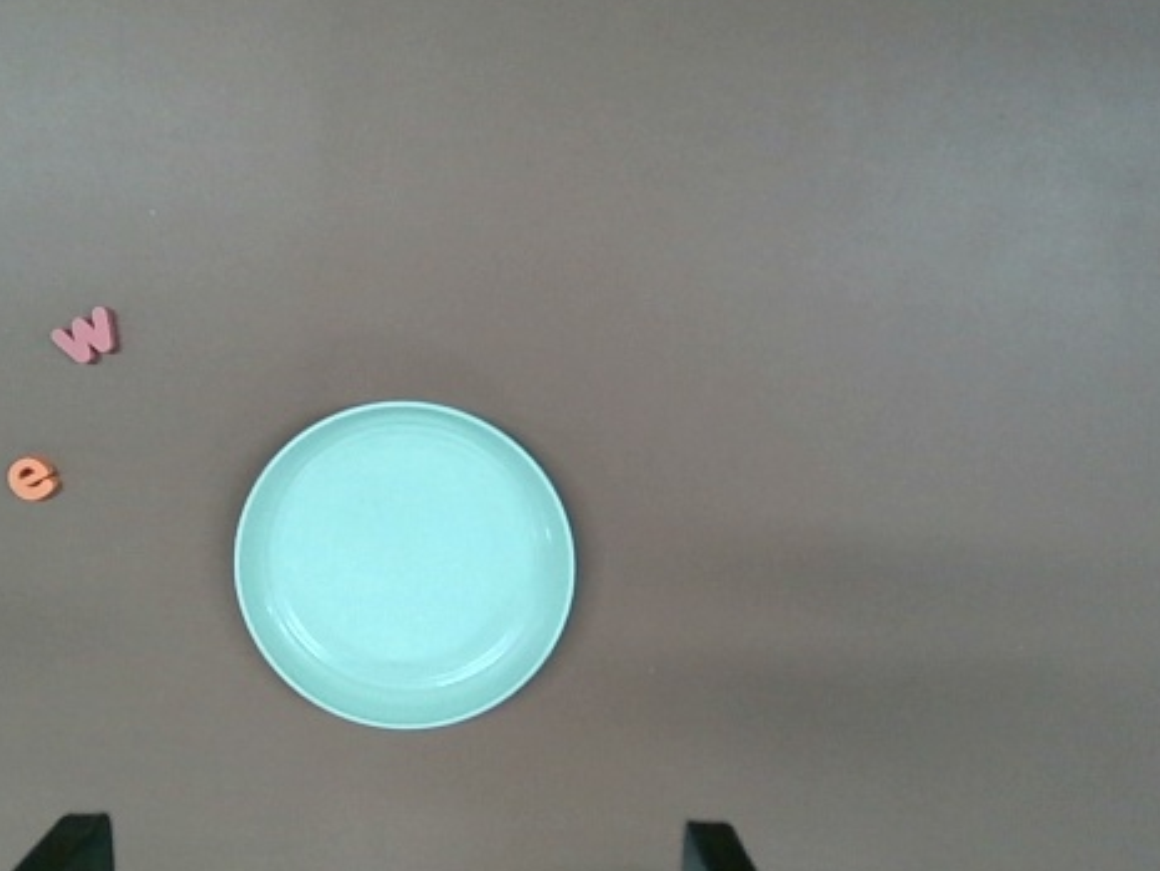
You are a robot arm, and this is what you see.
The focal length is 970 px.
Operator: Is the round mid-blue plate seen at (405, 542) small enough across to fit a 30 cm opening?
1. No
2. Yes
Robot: 2. Yes
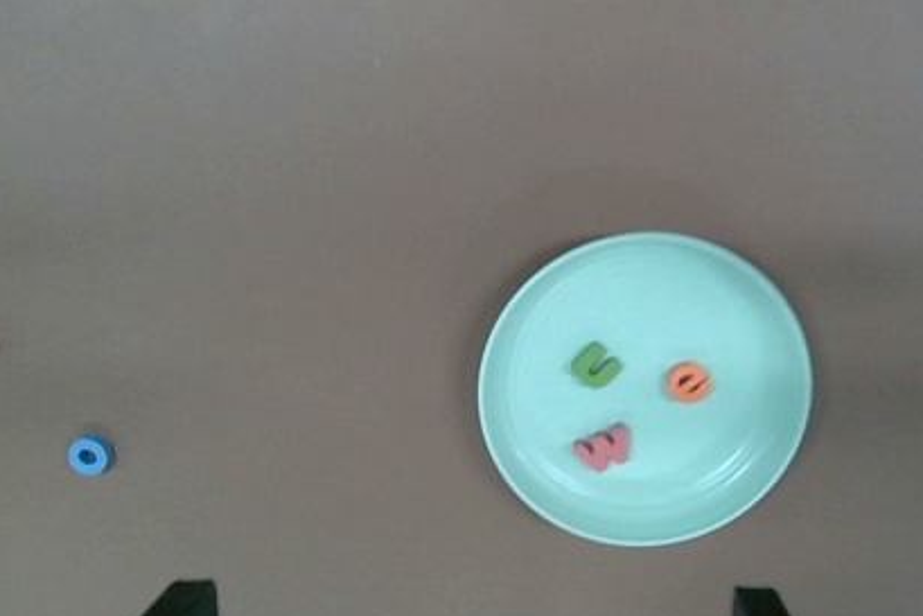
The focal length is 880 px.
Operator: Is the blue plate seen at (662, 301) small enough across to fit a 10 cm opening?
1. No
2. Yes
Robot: 1. No
